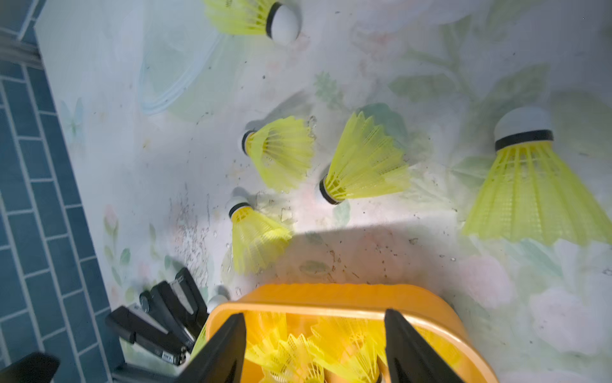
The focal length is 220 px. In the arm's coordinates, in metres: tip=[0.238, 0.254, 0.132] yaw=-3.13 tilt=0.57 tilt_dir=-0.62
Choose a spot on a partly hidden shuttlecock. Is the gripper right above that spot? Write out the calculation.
Partly hidden shuttlecock: at (279, 149)
Spot straight below the gripper: (369, 238)
Error right in the picture ≈ -0.085 m
Error up in the picture ≈ 0.077 m
Picture right, in the arm's axes = (cos(yaw), sin(yaw)) = (cos(-3.13), sin(-3.13)) = (-1.000, -0.012)
Picture up, in the arm's axes = (-sin(yaw), cos(yaw)) = (0.012, -1.000)
Move = error right * picture right + error up * picture up = -0.085 * (-1.000, -0.012) + 0.077 * (0.012, -1.000) = (0.086, -0.076) m
Goal = tip + move = (0.238, 0.254) + (0.086, -0.076) = (0.324, 0.178) m
Distance to move = sqrt(0.086^2 + (-0.076)^2) = 0.115 m
Lined up (within 0.02 m)? 0.115 >= 0.02, so no
